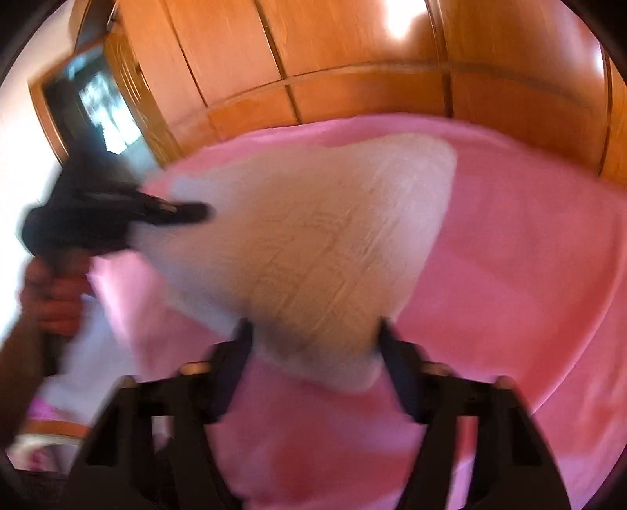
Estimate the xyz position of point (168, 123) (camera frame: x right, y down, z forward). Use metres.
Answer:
(-0.693, -0.674, 0.850)

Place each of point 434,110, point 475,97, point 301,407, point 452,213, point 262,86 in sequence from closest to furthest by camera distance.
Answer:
point 301,407, point 452,213, point 475,97, point 434,110, point 262,86

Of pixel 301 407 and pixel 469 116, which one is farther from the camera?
pixel 469 116

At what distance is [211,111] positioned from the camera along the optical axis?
27.22 inches

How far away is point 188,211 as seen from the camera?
0.17m

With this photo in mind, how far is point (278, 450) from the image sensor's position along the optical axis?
15.1 cm

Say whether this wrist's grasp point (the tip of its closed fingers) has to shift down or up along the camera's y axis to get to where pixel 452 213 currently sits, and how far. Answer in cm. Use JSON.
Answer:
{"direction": "up", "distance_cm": 9.8}

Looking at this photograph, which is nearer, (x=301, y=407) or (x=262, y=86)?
(x=301, y=407)

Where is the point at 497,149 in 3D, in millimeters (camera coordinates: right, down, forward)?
(335, -210, 308)

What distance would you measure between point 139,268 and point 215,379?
0.41 meters

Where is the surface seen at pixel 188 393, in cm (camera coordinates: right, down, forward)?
(-4.2, 4.3, 6.4)

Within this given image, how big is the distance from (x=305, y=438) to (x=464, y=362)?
0.454ft

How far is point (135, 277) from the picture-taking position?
35.1cm

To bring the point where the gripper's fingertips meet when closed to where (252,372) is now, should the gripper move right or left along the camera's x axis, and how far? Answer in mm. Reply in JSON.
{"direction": "left", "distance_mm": 58}

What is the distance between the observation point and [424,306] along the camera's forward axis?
198 mm

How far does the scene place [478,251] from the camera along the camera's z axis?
0.688ft

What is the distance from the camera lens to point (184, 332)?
252mm

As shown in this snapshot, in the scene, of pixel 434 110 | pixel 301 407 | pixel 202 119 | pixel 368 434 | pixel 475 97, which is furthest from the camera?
pixel 202 119

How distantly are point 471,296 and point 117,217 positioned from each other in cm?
29.5

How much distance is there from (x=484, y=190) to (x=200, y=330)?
39.3cm

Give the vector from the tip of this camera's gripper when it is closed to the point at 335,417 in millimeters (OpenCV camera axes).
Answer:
(15, 80, 29)

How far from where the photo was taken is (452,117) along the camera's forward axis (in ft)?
1.24

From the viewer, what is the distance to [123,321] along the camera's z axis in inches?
11.75

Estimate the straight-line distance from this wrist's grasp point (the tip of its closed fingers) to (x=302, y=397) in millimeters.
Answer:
86

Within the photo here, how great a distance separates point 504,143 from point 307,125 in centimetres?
48.1

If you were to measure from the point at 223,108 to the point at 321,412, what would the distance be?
0.88 meters

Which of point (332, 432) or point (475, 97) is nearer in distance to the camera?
point (332, 432)
